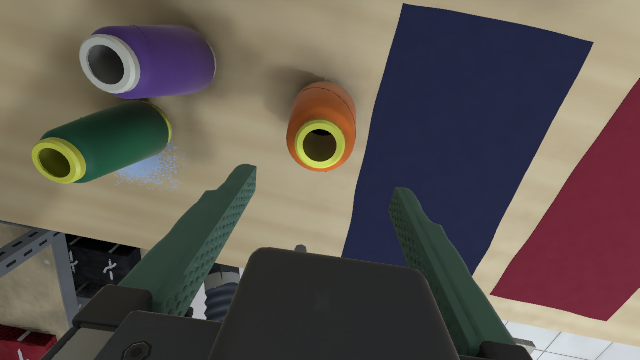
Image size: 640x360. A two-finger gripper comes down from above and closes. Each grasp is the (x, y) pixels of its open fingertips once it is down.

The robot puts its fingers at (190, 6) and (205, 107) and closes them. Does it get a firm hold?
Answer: No

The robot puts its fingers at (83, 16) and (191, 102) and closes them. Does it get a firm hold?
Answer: Yes

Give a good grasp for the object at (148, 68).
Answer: [[131, 9], [158, 109]]

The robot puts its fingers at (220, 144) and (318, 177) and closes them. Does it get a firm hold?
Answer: No

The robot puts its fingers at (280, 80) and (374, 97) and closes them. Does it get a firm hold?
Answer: No

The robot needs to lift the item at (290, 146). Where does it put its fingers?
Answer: [[277, 122], [366, 134]]

